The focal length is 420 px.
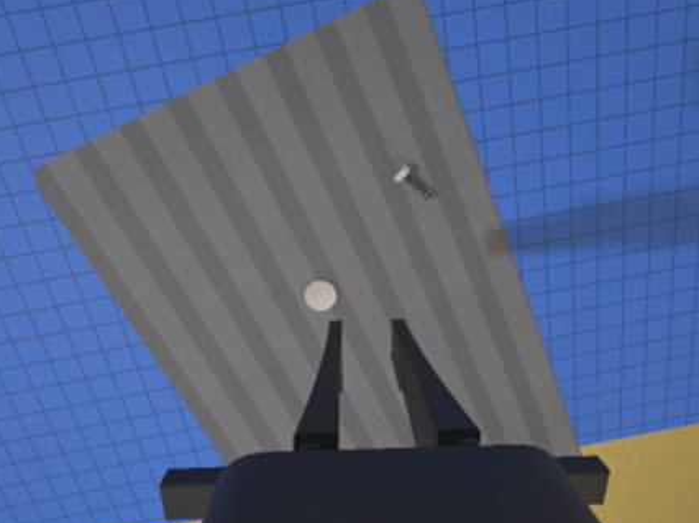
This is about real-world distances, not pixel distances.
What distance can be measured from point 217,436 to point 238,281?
0.413ft

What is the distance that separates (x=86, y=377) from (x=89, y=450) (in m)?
0.06

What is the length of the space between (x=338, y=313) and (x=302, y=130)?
124mm

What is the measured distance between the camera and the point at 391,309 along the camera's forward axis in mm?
298

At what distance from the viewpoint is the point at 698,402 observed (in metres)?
0.33

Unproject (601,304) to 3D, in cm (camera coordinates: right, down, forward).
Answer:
(18.6, 3.2, 30.5)

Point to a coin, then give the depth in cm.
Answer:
(320,295), 29.1 cm

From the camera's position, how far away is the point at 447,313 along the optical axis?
0.30 m

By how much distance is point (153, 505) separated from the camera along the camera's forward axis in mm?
329

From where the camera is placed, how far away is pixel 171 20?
0.820 feet

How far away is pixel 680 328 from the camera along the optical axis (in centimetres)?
31.3

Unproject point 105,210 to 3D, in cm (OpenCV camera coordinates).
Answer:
(-15.4, -3.2, 27.3)

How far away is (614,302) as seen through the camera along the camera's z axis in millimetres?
305

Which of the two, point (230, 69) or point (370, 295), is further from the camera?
point (370, 295)

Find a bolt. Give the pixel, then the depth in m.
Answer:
[411,182], 0.270 m

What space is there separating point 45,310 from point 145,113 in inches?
5.88

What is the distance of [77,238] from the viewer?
0.28 m
